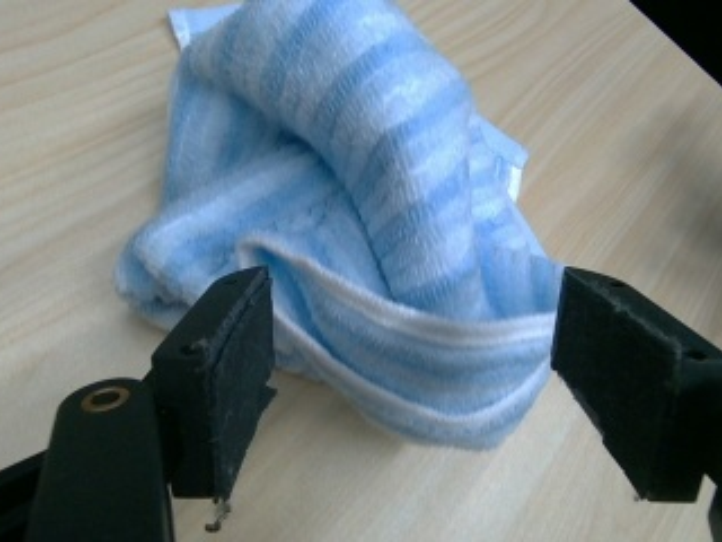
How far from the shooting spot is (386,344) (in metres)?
0.120

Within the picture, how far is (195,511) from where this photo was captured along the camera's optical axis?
14.9 cm

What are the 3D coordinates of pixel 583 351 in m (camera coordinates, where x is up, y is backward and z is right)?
(-0.015, -0.090, 0.041)

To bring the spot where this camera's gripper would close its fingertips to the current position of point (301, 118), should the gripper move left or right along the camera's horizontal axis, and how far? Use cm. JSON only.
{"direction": "left", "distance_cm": 2.9}

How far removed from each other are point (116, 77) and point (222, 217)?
0.330 feet

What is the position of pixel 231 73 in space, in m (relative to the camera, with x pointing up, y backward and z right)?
(0.058, -0.145, -0.038)

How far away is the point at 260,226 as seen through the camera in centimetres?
15.3

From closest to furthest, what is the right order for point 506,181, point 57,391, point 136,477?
1. point 136,477
2. point 57,391
3. point 506,181

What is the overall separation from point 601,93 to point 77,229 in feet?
0.978

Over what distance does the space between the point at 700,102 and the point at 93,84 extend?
0.373 metres

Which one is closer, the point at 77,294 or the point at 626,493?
the point at 77,294

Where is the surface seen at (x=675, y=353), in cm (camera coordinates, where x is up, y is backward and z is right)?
(-1.2, -6.7, 4.4)

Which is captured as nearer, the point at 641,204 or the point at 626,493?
the point at 626,493

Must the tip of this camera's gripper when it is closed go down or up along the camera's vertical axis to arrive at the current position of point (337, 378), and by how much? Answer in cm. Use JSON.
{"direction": "down", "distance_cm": 2.1}

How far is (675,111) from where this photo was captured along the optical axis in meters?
0.320

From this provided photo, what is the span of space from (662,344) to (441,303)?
0.059 meters

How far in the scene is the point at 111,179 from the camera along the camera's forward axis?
0.602 feet

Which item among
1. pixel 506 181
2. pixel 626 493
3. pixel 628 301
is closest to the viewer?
pixel 628 301

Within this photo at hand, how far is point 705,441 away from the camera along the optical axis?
0.068 metres

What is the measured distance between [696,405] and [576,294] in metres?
0.029

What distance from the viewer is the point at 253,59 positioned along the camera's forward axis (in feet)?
0.447

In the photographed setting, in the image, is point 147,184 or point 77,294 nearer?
point 77,294

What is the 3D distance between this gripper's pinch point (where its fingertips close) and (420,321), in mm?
6

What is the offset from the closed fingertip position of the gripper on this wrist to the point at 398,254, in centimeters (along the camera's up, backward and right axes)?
(1.2, -1.5, -0.3)

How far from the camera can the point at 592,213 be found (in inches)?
10.08

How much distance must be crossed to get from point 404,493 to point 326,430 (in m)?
0.035

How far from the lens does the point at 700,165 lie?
304 mm
